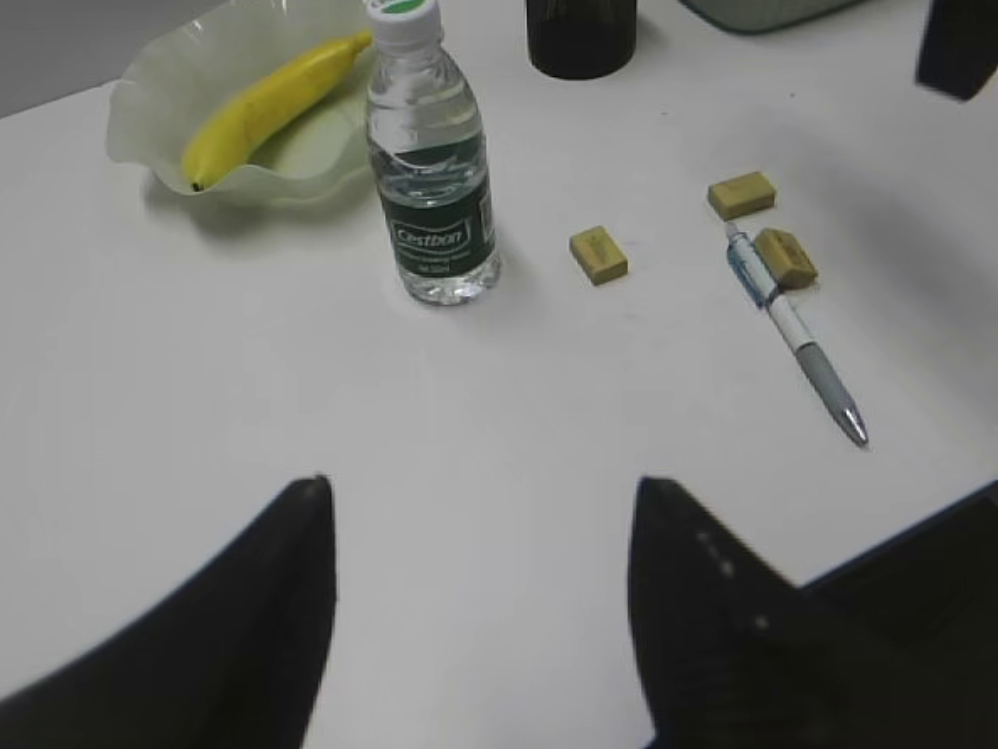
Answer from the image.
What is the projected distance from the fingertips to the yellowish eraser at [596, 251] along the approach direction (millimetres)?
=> 347
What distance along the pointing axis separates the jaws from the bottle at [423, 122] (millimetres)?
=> 287
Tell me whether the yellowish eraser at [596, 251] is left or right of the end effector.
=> right
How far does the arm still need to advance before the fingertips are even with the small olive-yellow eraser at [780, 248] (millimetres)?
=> 328
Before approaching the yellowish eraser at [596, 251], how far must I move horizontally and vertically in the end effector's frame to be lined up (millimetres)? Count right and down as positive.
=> 72, 57
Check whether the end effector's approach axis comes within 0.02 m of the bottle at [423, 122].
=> no
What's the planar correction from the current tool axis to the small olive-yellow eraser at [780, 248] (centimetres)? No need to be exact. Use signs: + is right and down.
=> 17, 5
